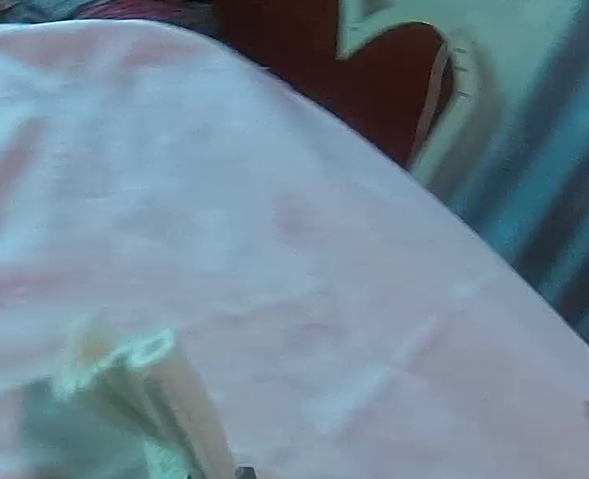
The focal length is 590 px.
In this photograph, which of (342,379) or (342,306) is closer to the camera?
(342,379)

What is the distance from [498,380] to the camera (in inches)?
12.78

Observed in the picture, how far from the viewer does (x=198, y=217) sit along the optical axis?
305 mm

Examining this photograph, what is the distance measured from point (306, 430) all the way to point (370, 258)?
0.493 ft

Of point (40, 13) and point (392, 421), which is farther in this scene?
point (40, 13)

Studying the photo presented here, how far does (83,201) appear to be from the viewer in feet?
0.881

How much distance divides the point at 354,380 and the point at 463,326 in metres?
0.117

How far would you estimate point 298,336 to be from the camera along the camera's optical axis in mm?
269

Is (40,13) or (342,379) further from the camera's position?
(40,13)

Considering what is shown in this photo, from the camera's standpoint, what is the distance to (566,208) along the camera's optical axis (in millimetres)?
1423

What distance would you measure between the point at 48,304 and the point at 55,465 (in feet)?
0.232

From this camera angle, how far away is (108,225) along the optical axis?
10.37 inches

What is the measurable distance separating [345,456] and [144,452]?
8.6cm

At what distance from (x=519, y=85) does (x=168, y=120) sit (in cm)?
136.8

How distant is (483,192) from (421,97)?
0.314 m

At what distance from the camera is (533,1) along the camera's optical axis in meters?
1.453

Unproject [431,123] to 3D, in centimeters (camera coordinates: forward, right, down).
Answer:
(161.5, 38.5, -33.1)

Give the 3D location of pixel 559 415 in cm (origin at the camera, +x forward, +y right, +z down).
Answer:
(32.7, 16.5, 10.0)

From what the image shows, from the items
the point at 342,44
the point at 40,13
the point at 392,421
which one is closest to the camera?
the point at 392,421

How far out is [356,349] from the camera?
0.928 feet

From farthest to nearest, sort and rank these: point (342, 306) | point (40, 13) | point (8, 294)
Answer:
1. point (40, 13)
2. point (342, 306)
3. point (8, 294)

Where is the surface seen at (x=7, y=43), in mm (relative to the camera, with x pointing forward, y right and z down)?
(364, -193, -145)

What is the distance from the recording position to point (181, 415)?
117 mm
